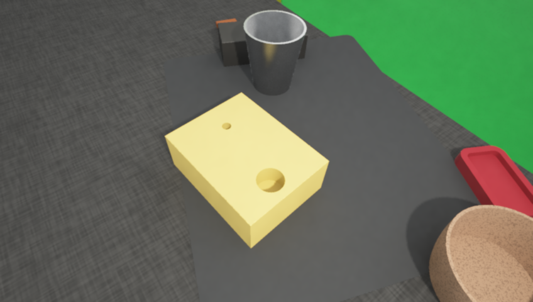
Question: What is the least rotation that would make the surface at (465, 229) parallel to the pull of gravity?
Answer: Approximately 12°.

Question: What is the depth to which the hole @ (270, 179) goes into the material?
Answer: Approximately 1 inch.

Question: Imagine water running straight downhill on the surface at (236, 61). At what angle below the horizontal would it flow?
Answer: Approximately 90°.

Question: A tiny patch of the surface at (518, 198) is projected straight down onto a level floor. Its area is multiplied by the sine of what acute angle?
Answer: Approximately 90°.

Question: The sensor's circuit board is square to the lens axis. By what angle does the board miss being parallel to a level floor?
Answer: Approximately 39°.

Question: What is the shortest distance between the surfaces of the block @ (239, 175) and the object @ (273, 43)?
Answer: Approximately 2 inches.

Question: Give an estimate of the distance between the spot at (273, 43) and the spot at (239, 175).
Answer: Approximately 7 inches.

